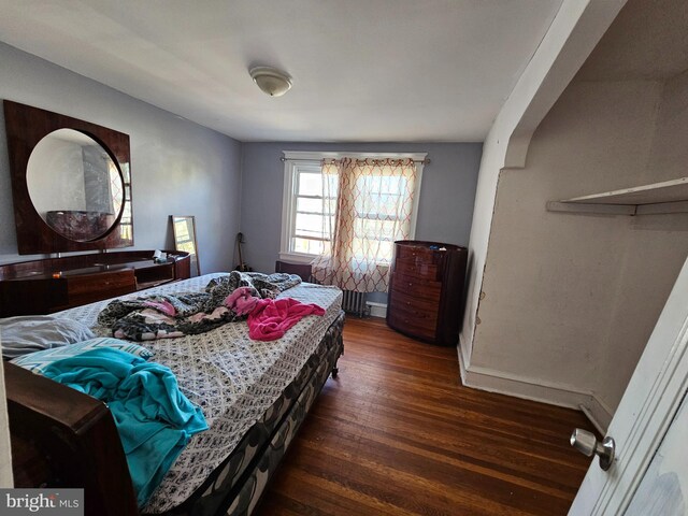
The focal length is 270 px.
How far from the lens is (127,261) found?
2.63 m

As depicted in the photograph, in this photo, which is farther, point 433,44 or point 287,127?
point 287,127

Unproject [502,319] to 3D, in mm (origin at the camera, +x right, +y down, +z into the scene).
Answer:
(1242, 484, 2113)

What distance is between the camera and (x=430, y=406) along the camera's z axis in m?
1.94

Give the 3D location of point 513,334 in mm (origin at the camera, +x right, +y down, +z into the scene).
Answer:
(1317, 598, 2100)

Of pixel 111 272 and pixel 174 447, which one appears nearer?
pixel 174 447

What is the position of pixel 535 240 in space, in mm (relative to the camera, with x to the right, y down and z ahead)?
(1411, -130, 1984)

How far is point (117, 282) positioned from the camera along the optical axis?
7.04 ft

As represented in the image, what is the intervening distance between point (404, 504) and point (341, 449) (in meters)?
0.41

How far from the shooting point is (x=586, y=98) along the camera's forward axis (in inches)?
69.8

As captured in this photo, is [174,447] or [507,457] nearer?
[174,447]

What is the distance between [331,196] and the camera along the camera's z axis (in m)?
3.69

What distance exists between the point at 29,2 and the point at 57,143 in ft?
3.21

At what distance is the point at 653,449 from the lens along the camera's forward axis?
1.45 feet

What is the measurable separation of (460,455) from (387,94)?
2499 mm

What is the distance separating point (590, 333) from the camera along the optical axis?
1956 millimetres

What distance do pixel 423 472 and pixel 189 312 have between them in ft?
5.08

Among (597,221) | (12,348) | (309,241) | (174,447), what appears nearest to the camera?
(174,447)

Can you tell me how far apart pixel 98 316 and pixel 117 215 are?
149cm

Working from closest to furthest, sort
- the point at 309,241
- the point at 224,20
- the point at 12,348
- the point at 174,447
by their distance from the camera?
the point at 174,447 → the point at 12,348 → the point at 224,20 → the point at 309,241

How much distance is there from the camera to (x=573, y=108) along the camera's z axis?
180 cm

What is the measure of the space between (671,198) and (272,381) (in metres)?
2.23

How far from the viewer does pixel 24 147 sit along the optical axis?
6.15ft
